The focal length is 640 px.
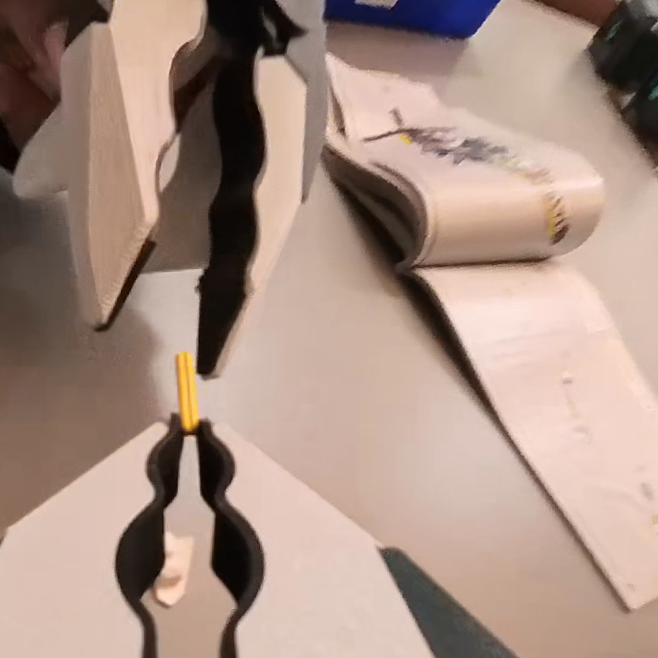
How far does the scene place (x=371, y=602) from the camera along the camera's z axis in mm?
82

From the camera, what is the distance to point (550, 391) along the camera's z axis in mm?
352

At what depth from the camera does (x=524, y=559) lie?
0.882 feet

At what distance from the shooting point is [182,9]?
176 mm

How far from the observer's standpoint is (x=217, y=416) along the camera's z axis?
0.787 feet

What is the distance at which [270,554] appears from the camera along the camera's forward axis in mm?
88

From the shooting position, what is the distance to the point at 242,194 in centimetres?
18.4

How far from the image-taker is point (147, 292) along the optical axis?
0.266 meters

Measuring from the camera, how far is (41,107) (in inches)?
8.62
